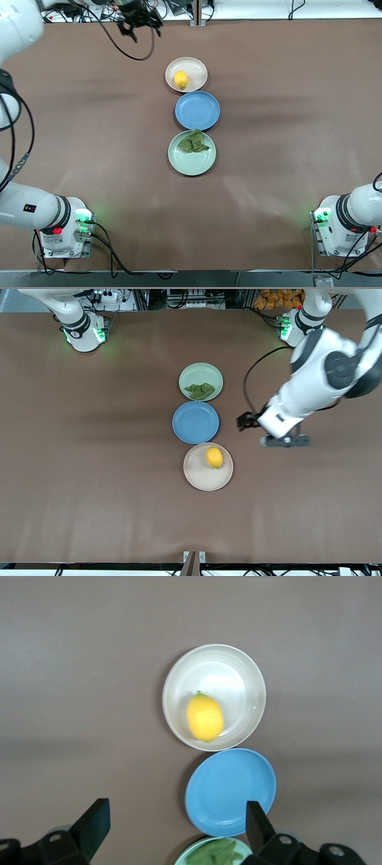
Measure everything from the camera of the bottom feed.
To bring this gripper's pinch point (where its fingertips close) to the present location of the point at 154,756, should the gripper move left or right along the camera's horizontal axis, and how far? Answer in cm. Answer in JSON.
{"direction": "left", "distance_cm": 6.4}

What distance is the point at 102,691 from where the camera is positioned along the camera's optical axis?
403 mm

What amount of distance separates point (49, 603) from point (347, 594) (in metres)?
0.56

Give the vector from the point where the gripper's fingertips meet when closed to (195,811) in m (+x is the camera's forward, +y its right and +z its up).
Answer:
(0.310, 0.017, -0.117)

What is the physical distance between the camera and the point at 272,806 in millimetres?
530

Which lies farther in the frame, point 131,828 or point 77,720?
point 131,828

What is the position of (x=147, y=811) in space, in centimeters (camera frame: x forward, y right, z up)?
(46.5, -9.2, -17.6)

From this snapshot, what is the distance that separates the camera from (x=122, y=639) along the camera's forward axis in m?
0.39

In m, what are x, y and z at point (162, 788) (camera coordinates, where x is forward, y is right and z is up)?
(0.463, -0.062, -0.128)

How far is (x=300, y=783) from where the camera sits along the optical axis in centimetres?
53.5

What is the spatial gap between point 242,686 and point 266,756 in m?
0.17

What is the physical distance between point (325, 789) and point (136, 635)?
0.54m

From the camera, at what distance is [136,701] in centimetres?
42.0

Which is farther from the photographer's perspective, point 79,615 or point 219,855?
point 219,855

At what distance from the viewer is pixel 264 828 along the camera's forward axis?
0.12m

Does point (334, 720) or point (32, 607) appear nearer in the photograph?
point (32, 607)

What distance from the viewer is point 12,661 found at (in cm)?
36.4

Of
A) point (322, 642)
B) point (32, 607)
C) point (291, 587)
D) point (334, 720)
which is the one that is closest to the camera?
point (32, 607)

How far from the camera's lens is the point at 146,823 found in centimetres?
46.9

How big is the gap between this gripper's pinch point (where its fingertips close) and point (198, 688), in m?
0.30

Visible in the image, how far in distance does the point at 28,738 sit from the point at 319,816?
651mm

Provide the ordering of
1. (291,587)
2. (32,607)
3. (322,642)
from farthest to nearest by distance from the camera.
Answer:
(322,642), (291,587), (32,607)

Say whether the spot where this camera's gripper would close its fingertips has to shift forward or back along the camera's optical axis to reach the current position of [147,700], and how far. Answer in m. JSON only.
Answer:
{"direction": "forward", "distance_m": 0.259}

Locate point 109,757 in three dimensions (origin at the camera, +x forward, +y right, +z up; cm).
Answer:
(42.8, -15.4, -6.2)

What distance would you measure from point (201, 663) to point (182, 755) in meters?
0.18

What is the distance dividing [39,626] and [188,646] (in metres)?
0.24

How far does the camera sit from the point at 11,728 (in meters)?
0.38
